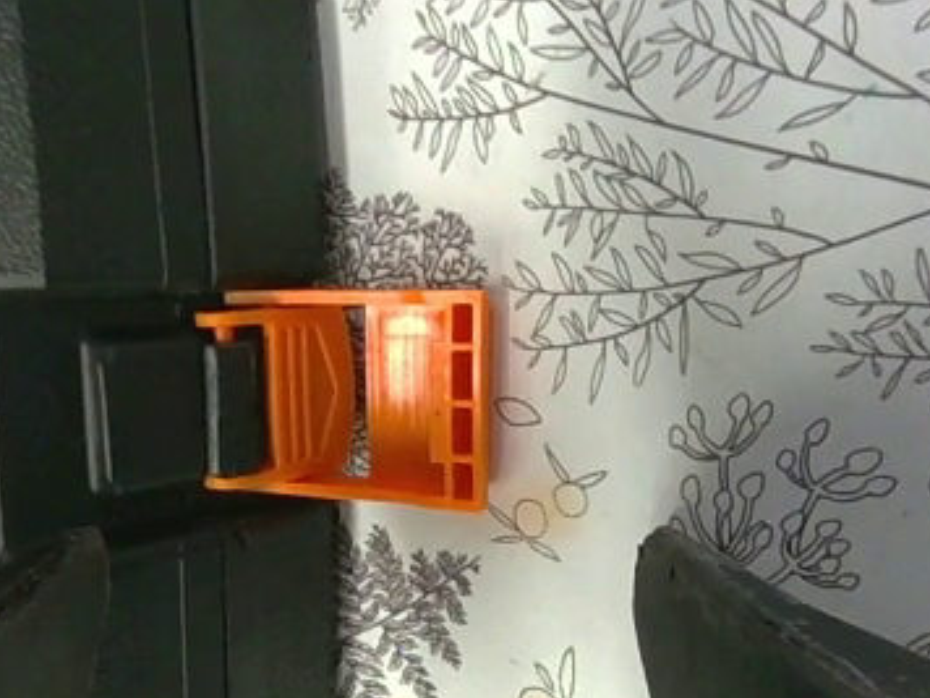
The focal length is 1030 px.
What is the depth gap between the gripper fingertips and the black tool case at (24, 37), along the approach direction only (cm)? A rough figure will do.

6 centimeters

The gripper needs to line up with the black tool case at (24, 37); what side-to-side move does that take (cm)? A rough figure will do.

5 centimeters to the left

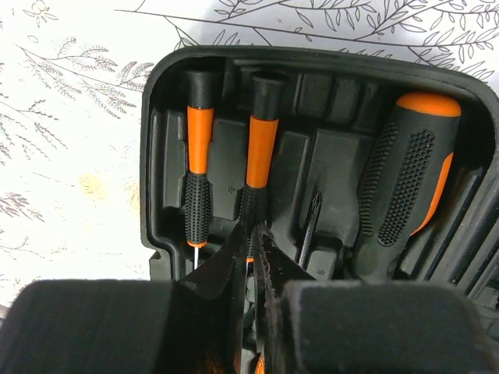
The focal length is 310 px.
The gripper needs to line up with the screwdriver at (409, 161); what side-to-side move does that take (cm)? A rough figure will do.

6 centimeters to the right

